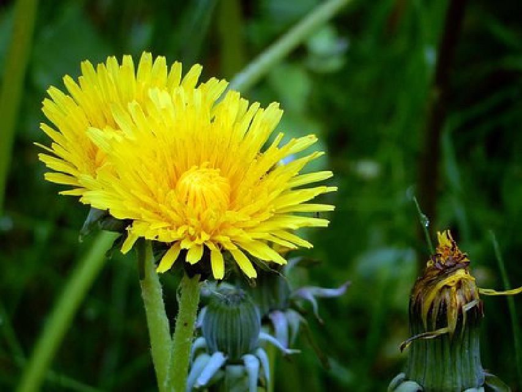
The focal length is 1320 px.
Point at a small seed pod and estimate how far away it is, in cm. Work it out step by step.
Pixel: (231, 324)
Opposite edges: (229, 288), (234, 361)
Apparent size = √((234 − 229)² + (361 − 288)²) = 73 px
Physical size ≈ 1.2 cm
Depth = focal length × physical size ÷ apparent size = 1320 × 1.2 ÷ 73 = 21.7 cm
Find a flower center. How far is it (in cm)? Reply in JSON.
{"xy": [204, 188], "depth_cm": 20.0}
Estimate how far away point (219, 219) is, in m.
0.198
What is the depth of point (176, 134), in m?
0.206
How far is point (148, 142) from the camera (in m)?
0.204
